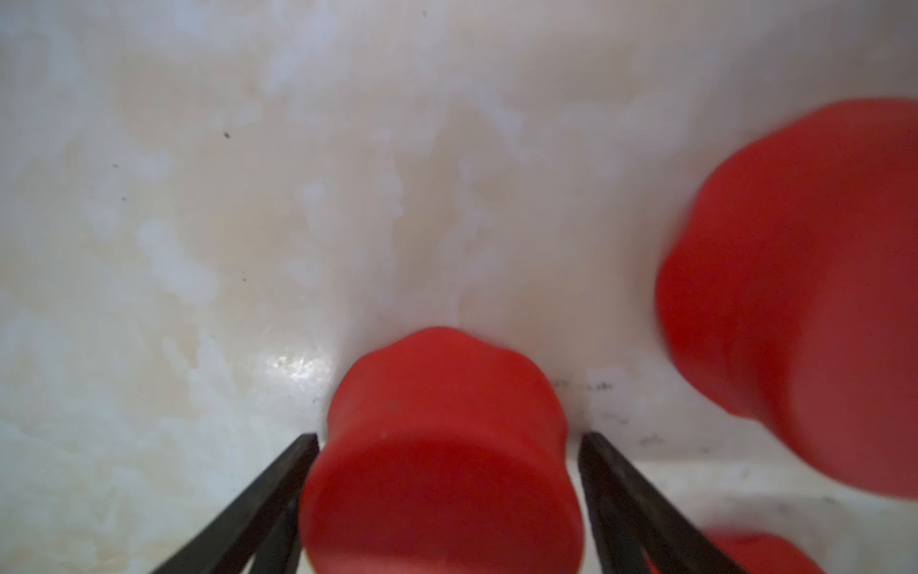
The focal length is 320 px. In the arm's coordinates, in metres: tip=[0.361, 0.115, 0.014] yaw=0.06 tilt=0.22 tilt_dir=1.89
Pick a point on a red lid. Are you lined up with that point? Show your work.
Red lid: pixel (436, 487)
Where the gripper would land: (450, 458)
Error right in the image ≈ -0.002 m
Error up in the image ≈ 0.018 m, after correcting for the viewing angle (in raw pixels, the point is below the landing spot)
Image right, in the arm's axes = (cos(yaw), sin(yaw)) = (cos(0.06), sin(0.06)) = (0.998, 0.060)
Image up, in the arm's axes = (-sin(yaw), cos(yaw)) = (-0.060, 0.998)
Move = error right × image right + error up × image up = -0.002 × (0.998, 0.060) + 0.018 × (-0.060, 0.998) = (-0.003, 0.018) m
Goal = tip + move = (0.361, 0.115) + (-0.003, 0.018) = (0.358, 0.133) m
Length of the move = √((-0.003)² + 0.018²) = 0.018 m
Lined up (within 0.02 m)? 0.018 < 0.02, so yes
